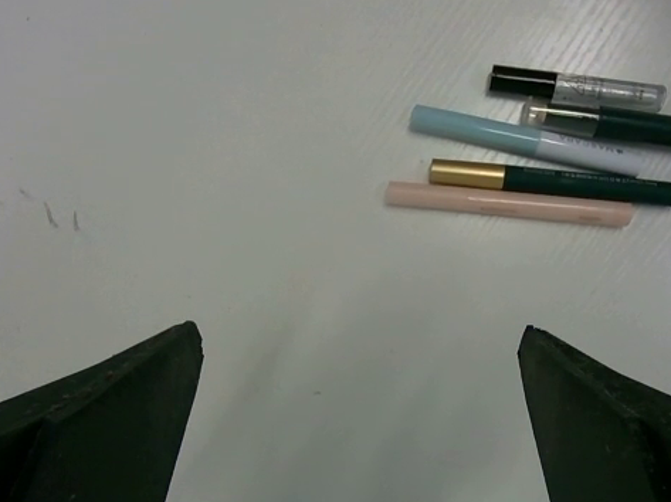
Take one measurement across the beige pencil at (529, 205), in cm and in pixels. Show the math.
Real size ≈ 13.0 cm
Edge pixels: (387, 192), (631, 216)
Apparent size = sqrt((631 - 387)^2 + (216 - 192)^2) = 245 px
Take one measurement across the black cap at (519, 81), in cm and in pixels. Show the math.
Real size ≈ 3.4 cm
Edge pixels: (490, 78), (555, 85)
Apparent size = sqrt((555 - 490)^2 + (85 - 78)^2) = 65 px
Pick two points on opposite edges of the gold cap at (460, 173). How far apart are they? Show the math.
Real size ≈ 3.9 cm
Edge pixels: (430, 171), (504, 177)
Apparent size = sqrt((504 - 430)^2 + (177 - 171)^2) = 74 px
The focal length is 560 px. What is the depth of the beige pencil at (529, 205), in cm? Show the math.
Distance from the camera = focal length * real size / apparent size = 560 * 13.0 / 245 = 29.7 cm
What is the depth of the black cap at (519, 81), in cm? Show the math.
Distance from the camera = focal length * real size / apparent size = 560 * 3.4 / 65 = 29.3 cm
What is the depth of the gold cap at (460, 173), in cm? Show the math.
Distance from the camera = focal length * real size / apparent size = 560 * 3.9 / 74 = 29.5 cm
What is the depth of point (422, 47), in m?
0.31
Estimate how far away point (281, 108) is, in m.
0.32
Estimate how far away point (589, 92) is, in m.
0.29
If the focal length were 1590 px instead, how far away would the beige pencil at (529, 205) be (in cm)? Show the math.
Distance from the camera = focal length * real size / apparent size = 1590 * 13.0 / 245 = 84.4 cm
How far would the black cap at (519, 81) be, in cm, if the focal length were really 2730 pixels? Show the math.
Distance from the camera = focal length * real size / apparent size = 2730 * 3.4 / 65 = 142.8 cm
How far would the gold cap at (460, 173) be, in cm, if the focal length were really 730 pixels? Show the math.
Distance from the camera = focal length * real size / apparent size = 730 * 3.9 / 74 = 38.5 cm
